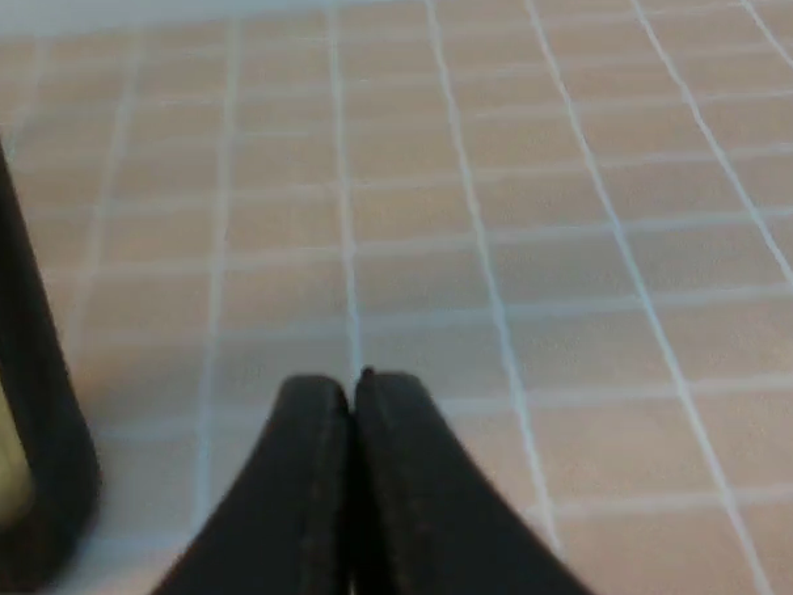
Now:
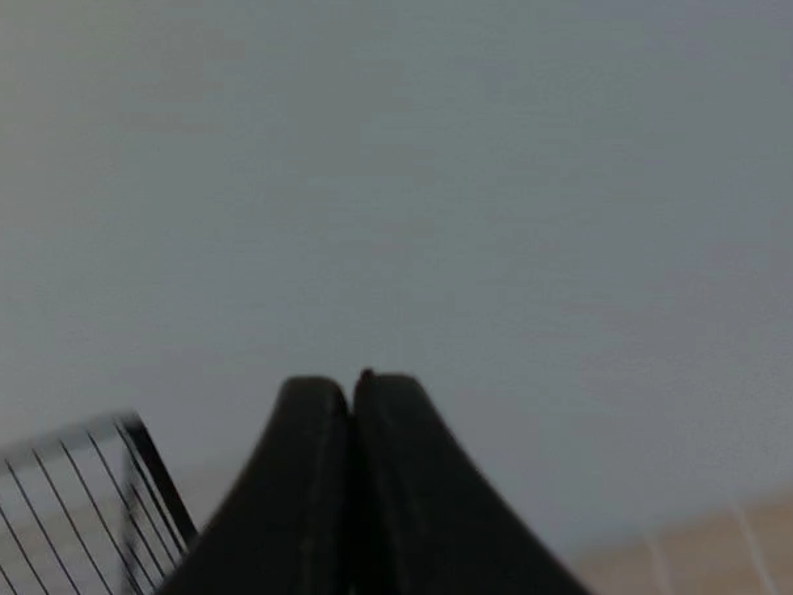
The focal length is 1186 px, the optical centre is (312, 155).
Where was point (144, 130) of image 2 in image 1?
out of view
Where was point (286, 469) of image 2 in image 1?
on the gripper
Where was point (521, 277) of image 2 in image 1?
out of view
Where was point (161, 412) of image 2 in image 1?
out of view
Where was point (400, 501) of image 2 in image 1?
on the gripper
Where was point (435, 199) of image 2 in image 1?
out of view
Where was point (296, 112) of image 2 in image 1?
out of view
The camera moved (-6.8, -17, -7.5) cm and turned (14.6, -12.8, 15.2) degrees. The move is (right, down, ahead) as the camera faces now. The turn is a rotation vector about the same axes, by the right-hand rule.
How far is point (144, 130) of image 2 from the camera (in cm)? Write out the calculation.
Same point in image 1: out of view, so can't triangulate
Depth by eye ≈ 56.4 cm
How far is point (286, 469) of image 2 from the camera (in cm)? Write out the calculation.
Same point in image 1: it moves with the camera, so can't triangulate
Depth by eye ≈ 9.4 cm
